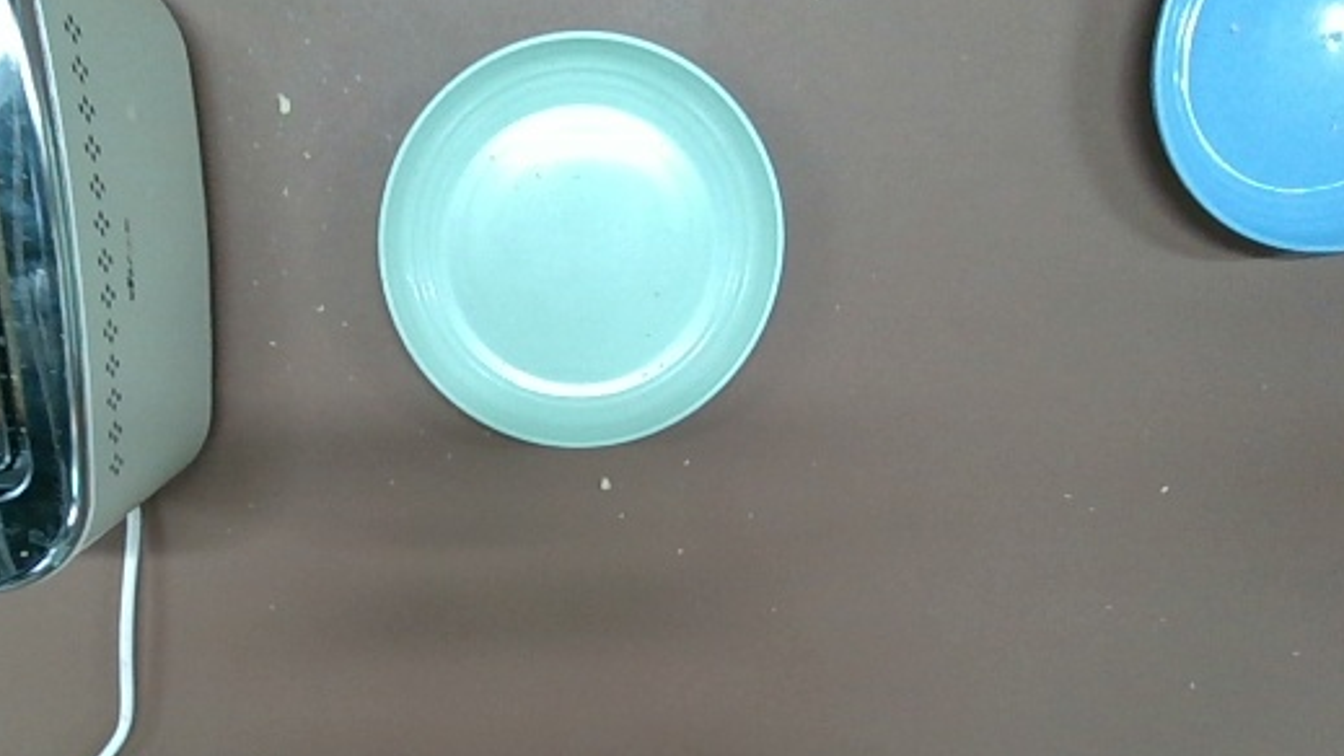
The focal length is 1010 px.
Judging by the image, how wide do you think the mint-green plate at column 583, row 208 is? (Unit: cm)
19.9 cm

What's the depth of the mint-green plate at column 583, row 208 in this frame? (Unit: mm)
503 mm

